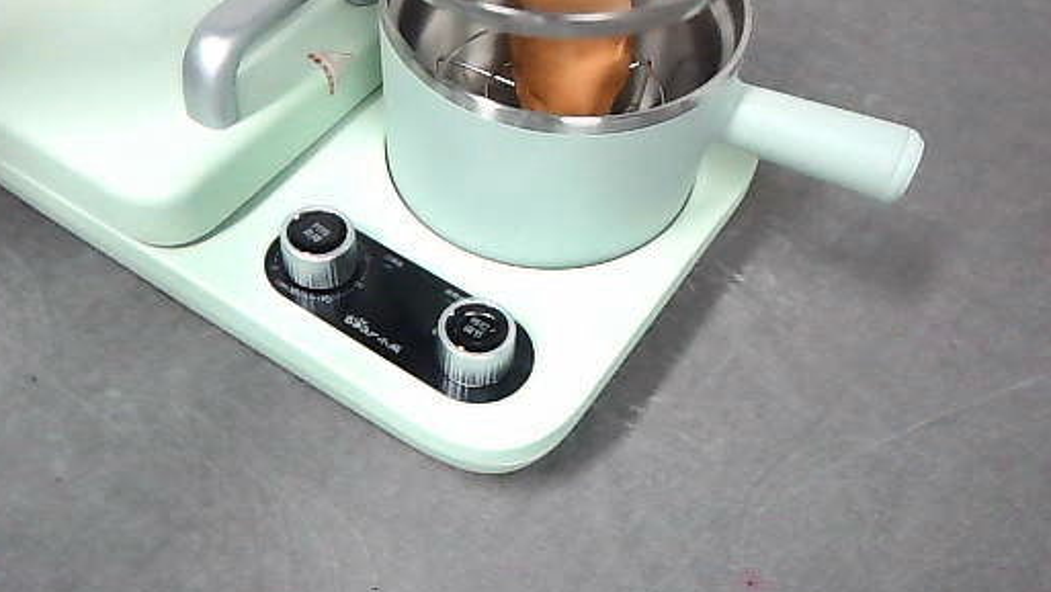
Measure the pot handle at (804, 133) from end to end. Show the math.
Physical size ≈ 7.7 cm
Endpoints: (733, 110), (914, 170)
Size in pixels = √((914 - 733)² + (170 - 110)²) = 191 px
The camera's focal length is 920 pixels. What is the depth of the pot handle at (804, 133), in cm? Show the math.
Distance from the camera = focal length × physical size / size in pixels = 920 × 7.7 / 191 = 37.1 cm
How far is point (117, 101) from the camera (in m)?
0.420
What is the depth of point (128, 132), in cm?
41.1
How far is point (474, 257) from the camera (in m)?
0.426
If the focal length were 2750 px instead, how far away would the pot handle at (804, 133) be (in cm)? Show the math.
Distance from the camera = focal length × physical size / size in pixels = 2750 × 7.7 / 191 = 110.9 cm
